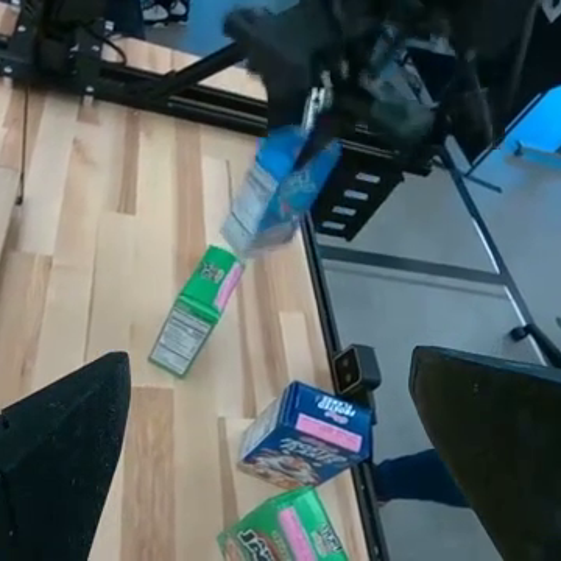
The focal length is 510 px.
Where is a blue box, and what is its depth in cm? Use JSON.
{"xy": [306, 438], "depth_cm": 40.4}
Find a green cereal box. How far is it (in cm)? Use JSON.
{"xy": [195, 312], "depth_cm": 42.5}
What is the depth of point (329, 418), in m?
0.40
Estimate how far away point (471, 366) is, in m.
0.09
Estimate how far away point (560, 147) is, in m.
3.23
